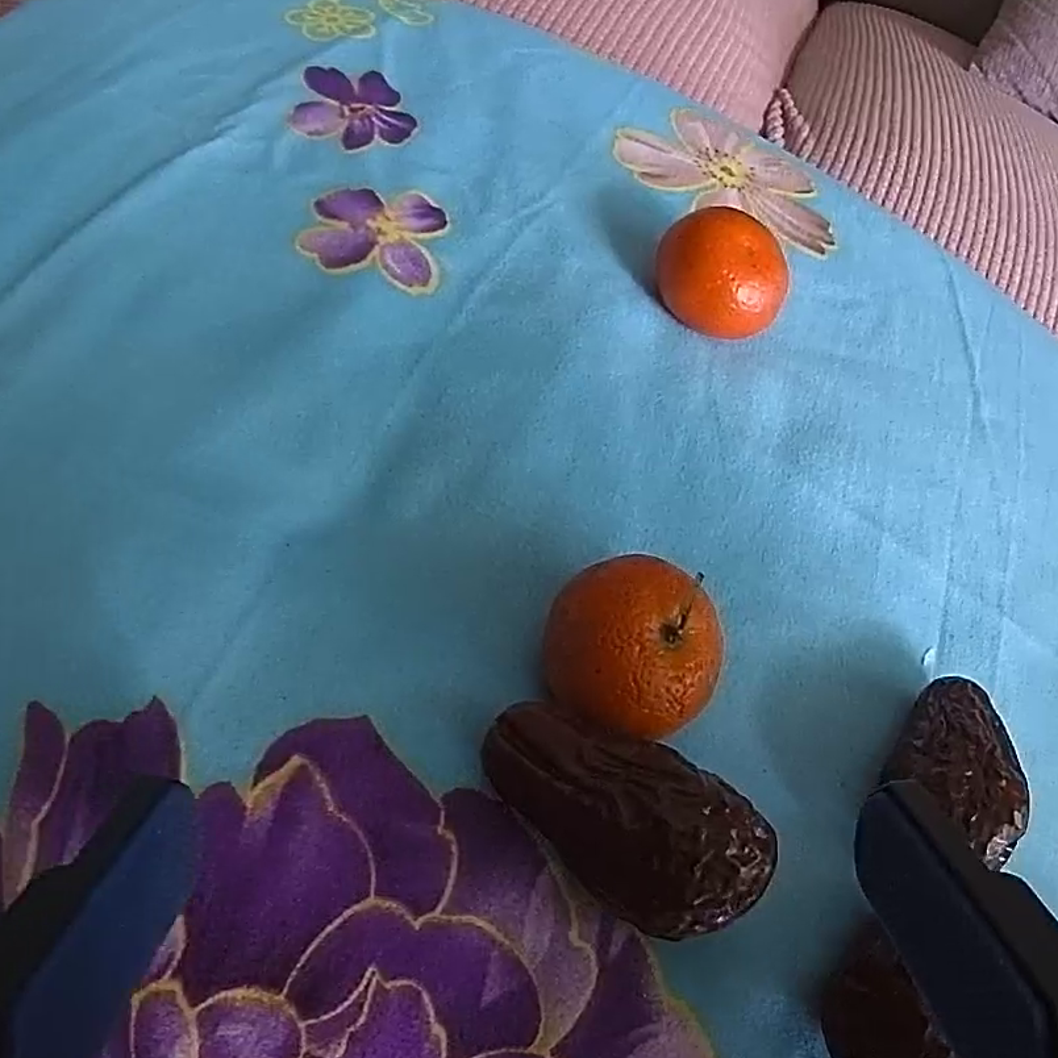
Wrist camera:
The dark brown wrinkled fruit at pixel (653,834) measures 2.7 centimeters across.
The dark brown wrinkled fruit at pixel (653,834) and the blue flowered cloth at pixel (184,383) are 12.8 centimeters apart.
The depth of the blue flowered cloth at pixel (184,383) is 15.9 centimeters.
